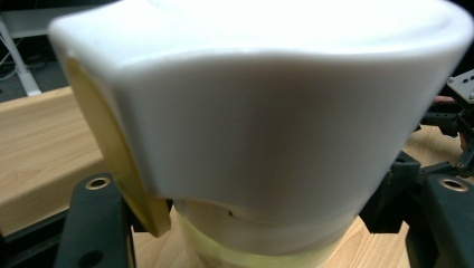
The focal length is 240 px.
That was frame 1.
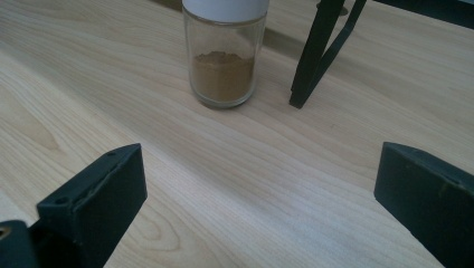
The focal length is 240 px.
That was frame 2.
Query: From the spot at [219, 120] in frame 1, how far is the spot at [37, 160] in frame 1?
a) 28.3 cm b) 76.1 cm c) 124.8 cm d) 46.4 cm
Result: a)
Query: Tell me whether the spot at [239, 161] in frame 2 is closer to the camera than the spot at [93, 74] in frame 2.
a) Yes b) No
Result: a)
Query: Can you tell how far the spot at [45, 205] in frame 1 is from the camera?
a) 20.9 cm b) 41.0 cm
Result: a)
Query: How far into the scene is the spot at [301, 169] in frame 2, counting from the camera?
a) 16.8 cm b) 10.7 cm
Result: a)
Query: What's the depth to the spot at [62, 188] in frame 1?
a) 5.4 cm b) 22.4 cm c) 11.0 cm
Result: b)
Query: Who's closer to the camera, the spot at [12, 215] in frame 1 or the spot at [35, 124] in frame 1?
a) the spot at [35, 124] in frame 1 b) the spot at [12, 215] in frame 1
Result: b)
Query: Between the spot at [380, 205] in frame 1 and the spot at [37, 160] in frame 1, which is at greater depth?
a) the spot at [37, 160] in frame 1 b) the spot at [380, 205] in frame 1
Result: a)
